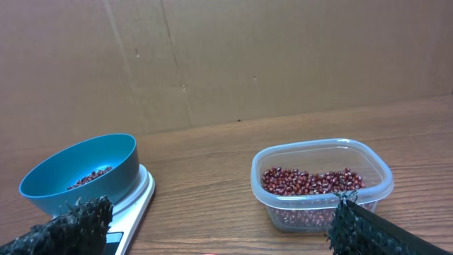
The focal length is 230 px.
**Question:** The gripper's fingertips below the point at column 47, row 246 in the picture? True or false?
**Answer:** False.

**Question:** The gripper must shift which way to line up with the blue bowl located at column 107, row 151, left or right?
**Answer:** Should be left.

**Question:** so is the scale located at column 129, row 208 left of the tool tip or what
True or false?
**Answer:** true

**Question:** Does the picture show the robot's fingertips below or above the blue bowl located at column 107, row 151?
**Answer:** In the picture, the robot's fingertips are below the blue bowl located at column 107, row 151.

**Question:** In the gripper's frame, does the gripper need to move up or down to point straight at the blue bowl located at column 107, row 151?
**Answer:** It's down.

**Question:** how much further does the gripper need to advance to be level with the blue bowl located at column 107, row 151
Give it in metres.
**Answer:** Close to 0.306 metres.

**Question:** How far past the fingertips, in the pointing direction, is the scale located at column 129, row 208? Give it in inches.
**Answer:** I'd say 7.8 inches.

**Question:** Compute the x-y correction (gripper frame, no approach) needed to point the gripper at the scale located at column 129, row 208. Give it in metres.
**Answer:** It's 0.149 metres left and 0.194 metres down in the gripper's frame.

